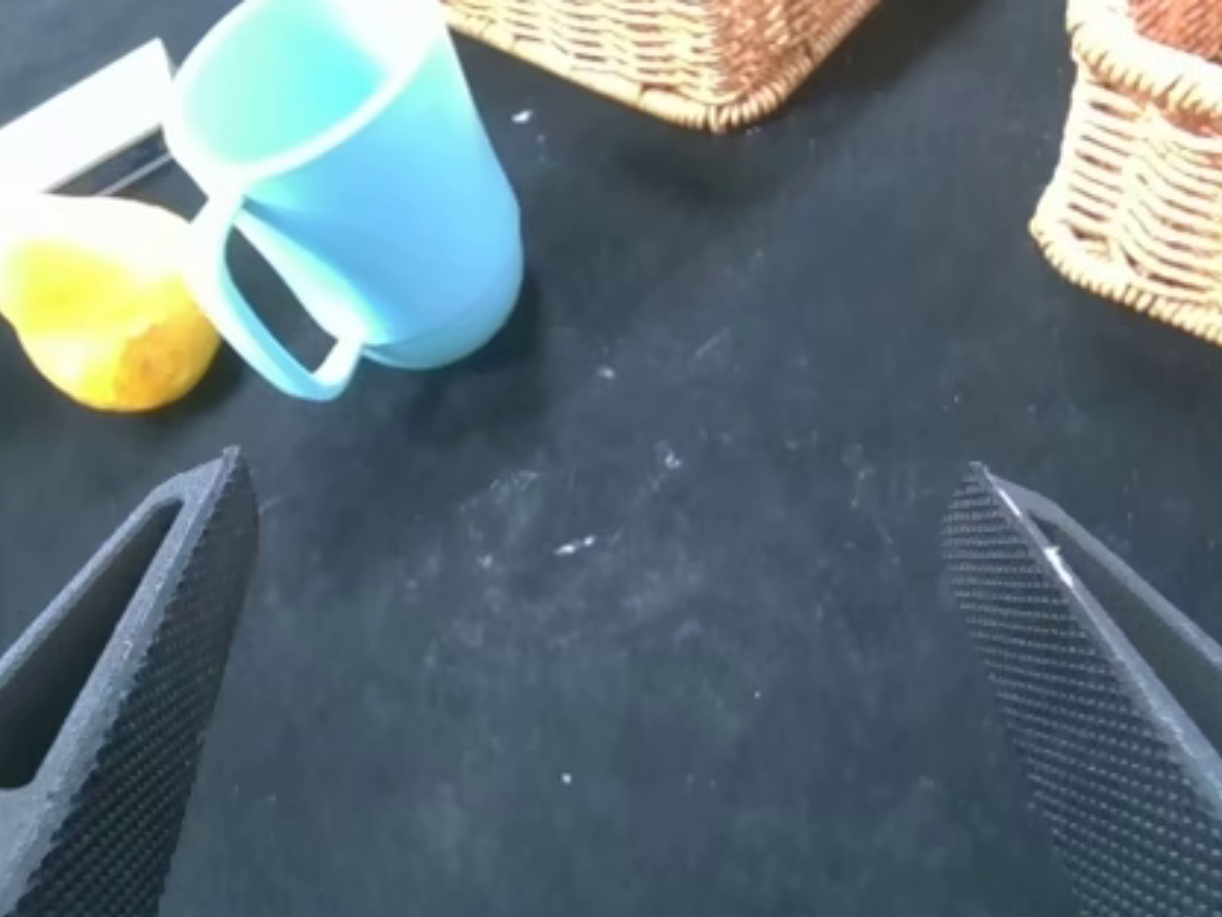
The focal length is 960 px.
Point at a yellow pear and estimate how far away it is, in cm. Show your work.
Position in the image: (74, 260)
Edges: (63, 197), (121, 409)
Span in pixels = sqrt((121 - 63)^2 + (409 - 197)^2) = 220 px
True span: about 7.0 cm
Depth = focal length * true span / span in pixels = 960 * 7.0 / 220 = 30.5 cm
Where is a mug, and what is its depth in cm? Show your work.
Position in the image: (321, 72)
Edges: (195, 228), (487, 138)
Span in pixels = sqrt((487 - 195)^2 + (228 - 138)^2) = 306 px
True span: about 8.4 cm
Depth = focal length * true span / span in pixels = 960 * 8.4 / 306 = 26.4 cm
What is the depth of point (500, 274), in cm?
29.4
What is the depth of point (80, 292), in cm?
30.5
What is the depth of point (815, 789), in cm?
21.9
